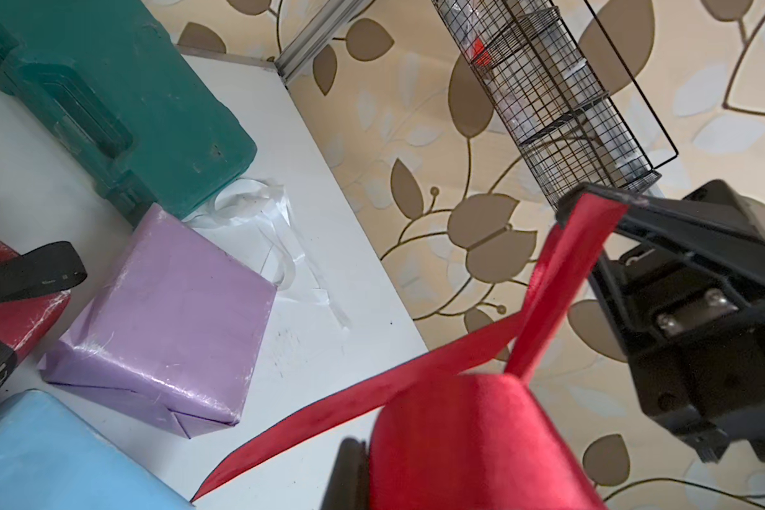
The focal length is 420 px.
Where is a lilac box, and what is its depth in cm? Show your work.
Pixel: (157, 352)
Opposite edges: (100, 291), (247, 392)
Apparent size = √((247 - 100)² + (392 - 291)²) = 178 px
Physical size ≈ 13.5 cm
Distance from the camera = focal length · physical size / apparent size = 420 · 13.5 / 178 = 31.9 cm
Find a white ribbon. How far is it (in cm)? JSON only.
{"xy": [252, 200], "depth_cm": 54.9}
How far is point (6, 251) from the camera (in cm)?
26.7
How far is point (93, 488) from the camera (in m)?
0.25
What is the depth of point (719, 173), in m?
0.57
